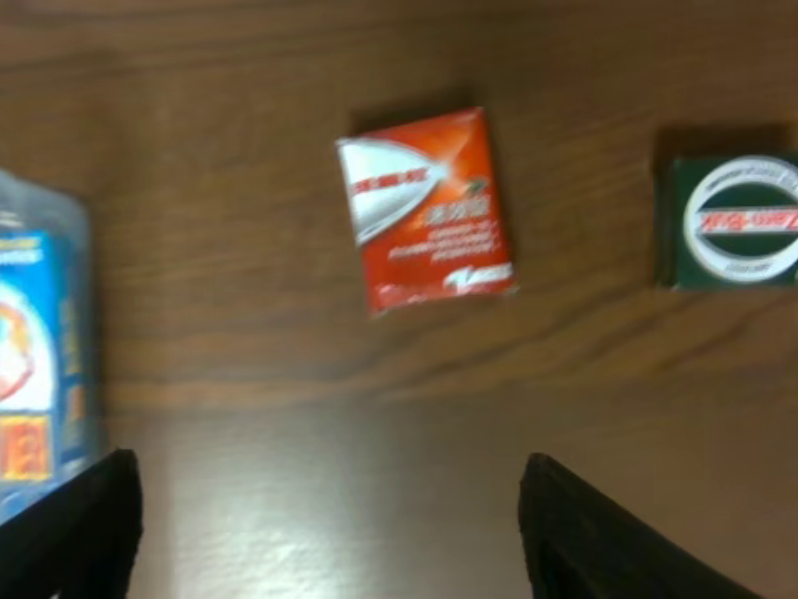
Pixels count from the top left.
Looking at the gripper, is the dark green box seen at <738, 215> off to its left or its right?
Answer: Right.
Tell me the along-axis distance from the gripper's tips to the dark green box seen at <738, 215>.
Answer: Approximately 16.6 cm.
